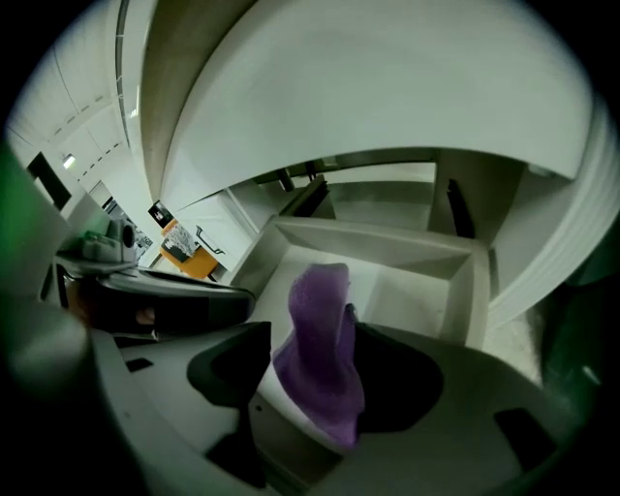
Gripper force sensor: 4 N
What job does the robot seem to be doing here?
Moving a cloth into or out of a drawer

Is it pixel column 210, row 277 or the open drawer at column 426, row 255 that's farther from the camera?
pixel column 210, row 277

between pixel column 289, row 289 and pixel column 417, row 142 which is further from camera
pixel column 289, row 289

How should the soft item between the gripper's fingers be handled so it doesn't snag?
Keep a gentle but steady grip and lift it clear of the drawer's edges.

What distance separates pixel column 227, row 201 from the camera? In metres, please. Number only.
0.175

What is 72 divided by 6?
It's 12.

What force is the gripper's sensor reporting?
The gripper's force sensor reports 4 N.

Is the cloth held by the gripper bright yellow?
No, it's purple.

